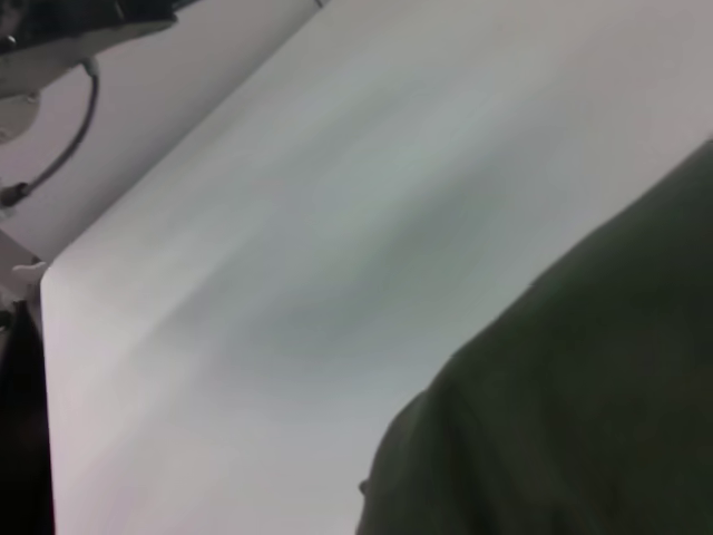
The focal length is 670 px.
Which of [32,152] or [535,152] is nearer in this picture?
[535,152]

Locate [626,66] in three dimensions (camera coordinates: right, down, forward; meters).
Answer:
(0.139, -0.108, 0.360)

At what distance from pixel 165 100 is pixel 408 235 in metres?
0.43

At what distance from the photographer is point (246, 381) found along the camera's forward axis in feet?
1.24

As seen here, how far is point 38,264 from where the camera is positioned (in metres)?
0.73

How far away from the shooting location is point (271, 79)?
2.239 feet

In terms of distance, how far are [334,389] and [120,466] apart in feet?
0.51

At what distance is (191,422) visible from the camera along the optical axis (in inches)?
15.17

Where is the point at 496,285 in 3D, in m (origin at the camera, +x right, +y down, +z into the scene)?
(0.061, 0.007, 0.311)

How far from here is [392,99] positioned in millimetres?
497

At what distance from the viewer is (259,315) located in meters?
0.41

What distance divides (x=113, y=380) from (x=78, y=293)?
6.84 inches

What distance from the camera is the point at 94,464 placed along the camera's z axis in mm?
418

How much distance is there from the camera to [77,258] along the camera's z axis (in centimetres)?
67.8

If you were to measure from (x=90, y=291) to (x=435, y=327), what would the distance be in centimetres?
39.3

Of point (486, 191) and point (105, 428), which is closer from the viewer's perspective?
point (486, 191)

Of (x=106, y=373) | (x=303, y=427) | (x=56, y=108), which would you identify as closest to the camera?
(x=303, y=427)

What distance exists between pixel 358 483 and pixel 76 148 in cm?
54.8

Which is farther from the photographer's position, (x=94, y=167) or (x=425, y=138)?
(x=94, y=167)

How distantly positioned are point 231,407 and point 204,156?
13.59 inches

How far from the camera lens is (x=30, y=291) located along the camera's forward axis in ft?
2.38

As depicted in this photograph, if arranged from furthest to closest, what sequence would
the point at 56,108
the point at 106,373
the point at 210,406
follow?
the point at 56,108
the point at 106,373
the point at 210,406

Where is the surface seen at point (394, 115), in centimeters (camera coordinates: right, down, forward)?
(2.3, -11.1, 48.0)
